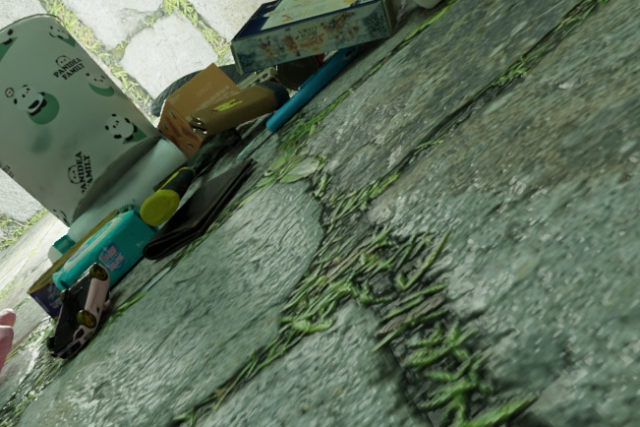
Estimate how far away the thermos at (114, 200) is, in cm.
120.2
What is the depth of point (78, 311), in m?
0.868
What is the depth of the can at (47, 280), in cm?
109.8
